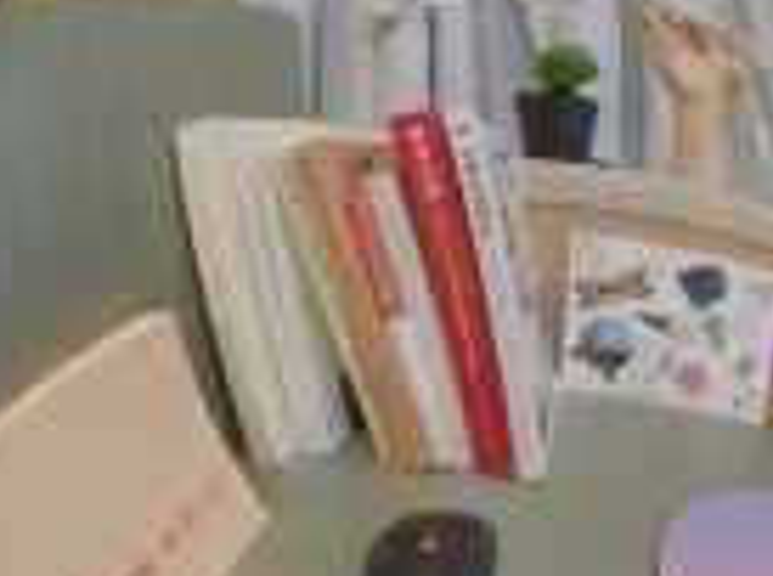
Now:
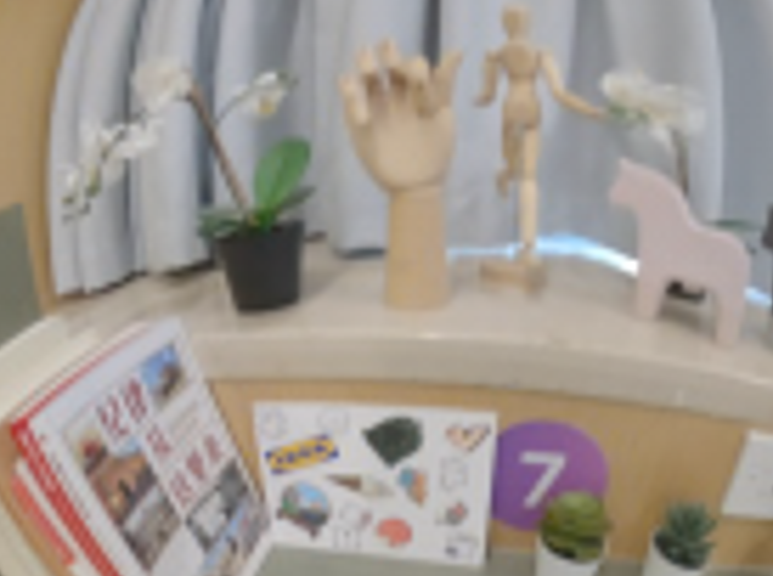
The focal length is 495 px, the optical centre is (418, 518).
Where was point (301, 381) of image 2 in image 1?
[625, 216]
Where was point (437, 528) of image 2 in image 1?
[729, 378]
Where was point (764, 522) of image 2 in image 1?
out of view
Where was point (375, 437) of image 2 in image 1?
[687, 280]
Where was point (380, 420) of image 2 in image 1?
[694, 265]
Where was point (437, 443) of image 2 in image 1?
[738, 294]
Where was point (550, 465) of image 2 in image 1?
out of view
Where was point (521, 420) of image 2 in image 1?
out of view
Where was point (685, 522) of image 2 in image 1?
out of view
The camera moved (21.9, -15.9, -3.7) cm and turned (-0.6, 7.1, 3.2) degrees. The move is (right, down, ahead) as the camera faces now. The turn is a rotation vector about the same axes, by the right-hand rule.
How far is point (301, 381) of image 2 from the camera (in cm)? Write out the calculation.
Same point in image 1: (625, 216)
Lens distortion: too large to triangulate
Depth ~ 39.5 cm
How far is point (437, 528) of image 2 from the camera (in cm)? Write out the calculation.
Same point in image 1: (729, 378)
Lens distortion: too large to triangulate
Depth ~ 45.4 cm
